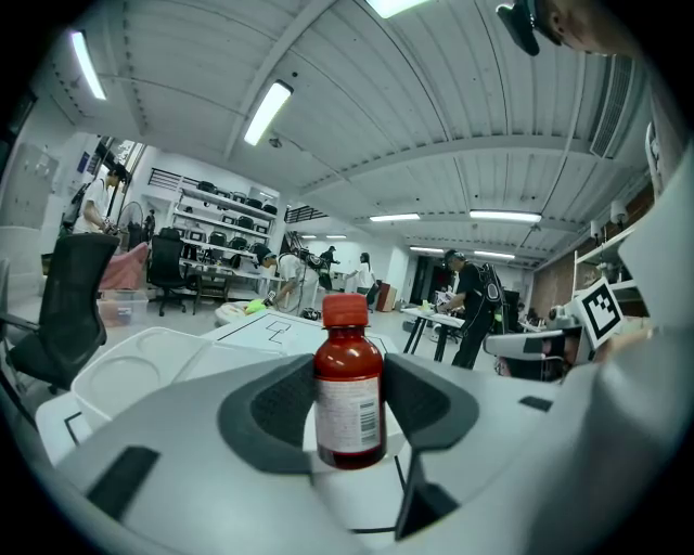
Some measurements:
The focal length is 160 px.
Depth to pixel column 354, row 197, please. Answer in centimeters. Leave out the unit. 366.2
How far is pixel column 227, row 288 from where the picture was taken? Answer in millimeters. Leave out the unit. 2213
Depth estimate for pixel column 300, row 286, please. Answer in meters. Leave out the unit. 1.985
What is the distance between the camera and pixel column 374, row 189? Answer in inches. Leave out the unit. 123.0
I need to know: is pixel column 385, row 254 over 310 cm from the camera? Yes
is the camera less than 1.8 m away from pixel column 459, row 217 No
